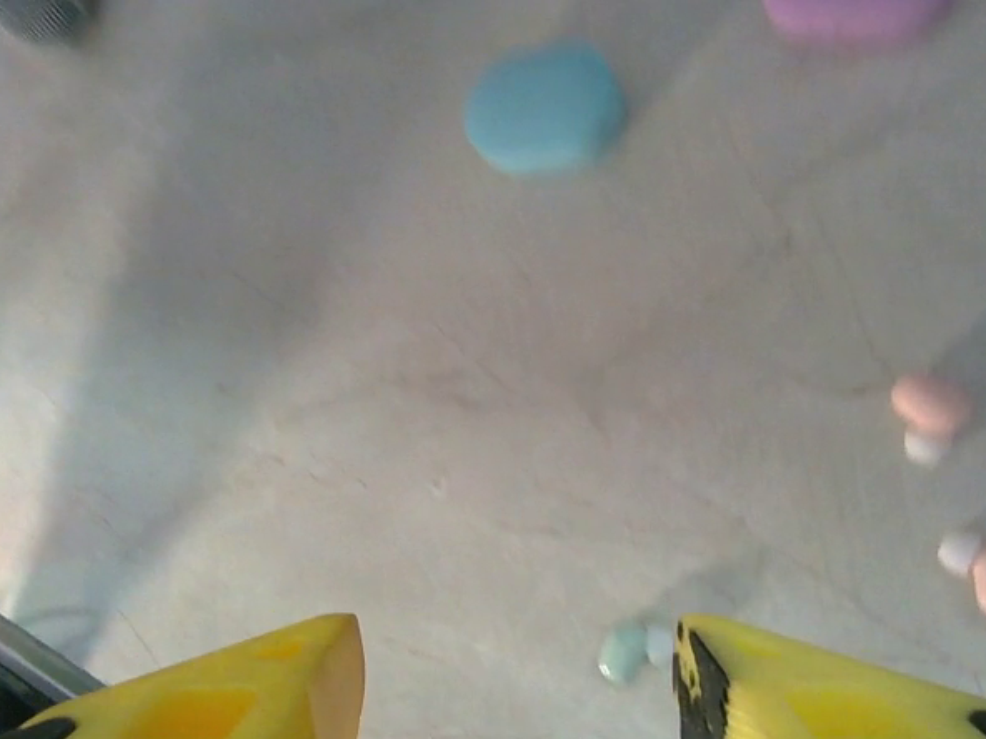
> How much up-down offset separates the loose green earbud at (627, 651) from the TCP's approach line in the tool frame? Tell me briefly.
Around 11.2cm down, I think.
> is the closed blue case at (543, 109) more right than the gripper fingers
Yes.
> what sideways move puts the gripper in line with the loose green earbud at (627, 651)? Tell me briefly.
It comes to 4.1cm right.
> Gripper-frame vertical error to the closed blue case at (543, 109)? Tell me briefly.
Move the gripper 6.3cm up.
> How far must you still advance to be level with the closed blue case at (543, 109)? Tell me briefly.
Still 19.2cm.
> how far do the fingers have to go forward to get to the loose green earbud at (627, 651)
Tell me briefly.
That'd be 10.3cm.
